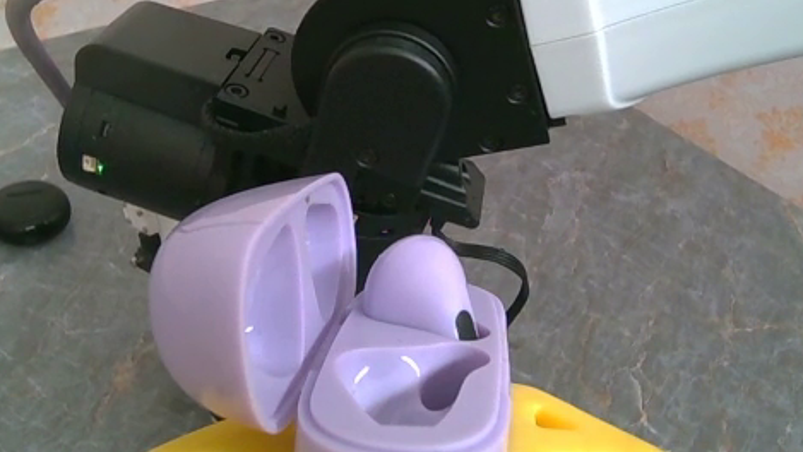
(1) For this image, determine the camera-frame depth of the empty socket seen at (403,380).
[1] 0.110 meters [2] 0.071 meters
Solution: [2] 0.071 meters
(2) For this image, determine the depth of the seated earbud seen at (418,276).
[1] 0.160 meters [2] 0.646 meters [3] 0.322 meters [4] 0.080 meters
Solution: [4] 0.080 meters
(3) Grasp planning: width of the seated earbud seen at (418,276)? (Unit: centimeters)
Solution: 1.2 centimeters
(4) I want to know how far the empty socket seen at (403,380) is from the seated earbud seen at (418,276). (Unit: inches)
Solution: 0.5 inches
